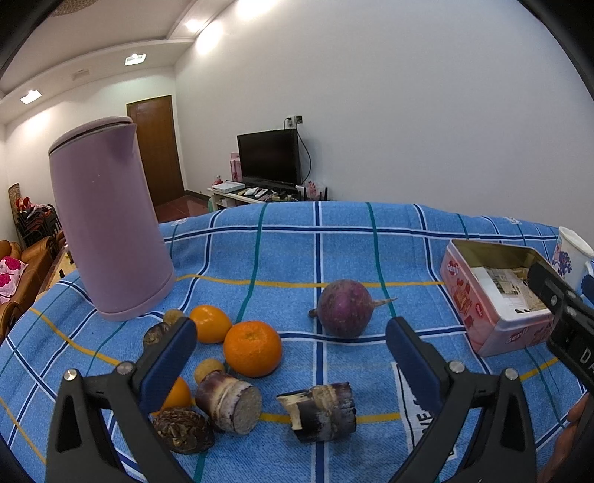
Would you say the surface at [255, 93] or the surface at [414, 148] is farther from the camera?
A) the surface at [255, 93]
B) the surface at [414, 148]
A
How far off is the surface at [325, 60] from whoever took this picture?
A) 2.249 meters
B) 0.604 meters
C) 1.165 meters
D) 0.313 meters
C
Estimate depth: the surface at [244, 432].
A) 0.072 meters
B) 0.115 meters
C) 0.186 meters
B
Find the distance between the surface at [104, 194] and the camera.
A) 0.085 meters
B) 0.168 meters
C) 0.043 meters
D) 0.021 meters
B
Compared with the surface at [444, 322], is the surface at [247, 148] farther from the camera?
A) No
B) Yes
B
